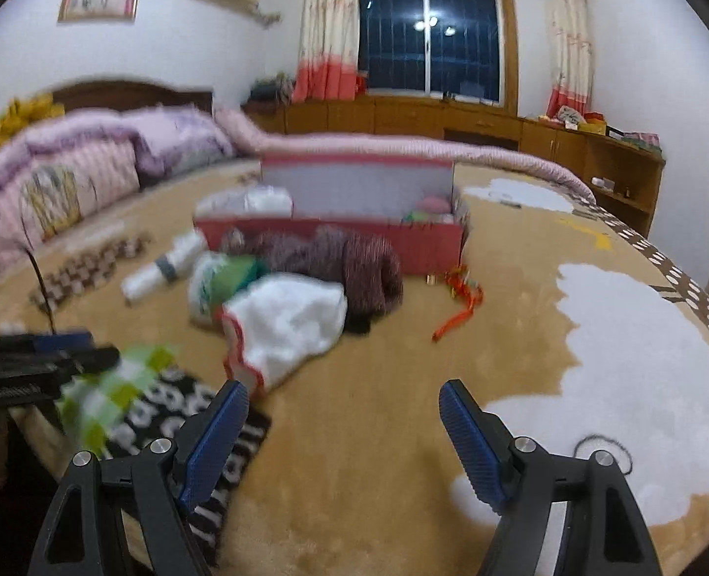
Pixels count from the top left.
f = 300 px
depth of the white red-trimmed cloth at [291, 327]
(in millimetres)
166 millimetres.
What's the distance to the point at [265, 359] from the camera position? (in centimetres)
14.9 centimetres.
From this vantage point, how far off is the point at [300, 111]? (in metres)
2.162 metres.
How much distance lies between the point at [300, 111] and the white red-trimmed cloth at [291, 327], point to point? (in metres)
2.517 metres.
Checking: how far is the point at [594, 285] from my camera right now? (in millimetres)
250 millimetres.
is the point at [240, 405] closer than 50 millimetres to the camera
No.
